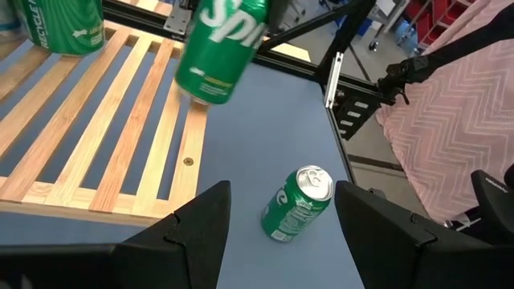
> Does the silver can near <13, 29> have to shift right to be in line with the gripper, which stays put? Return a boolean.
true
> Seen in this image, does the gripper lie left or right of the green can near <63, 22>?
right
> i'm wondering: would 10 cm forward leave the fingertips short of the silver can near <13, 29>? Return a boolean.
true
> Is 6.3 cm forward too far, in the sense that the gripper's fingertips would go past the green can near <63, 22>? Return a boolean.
false
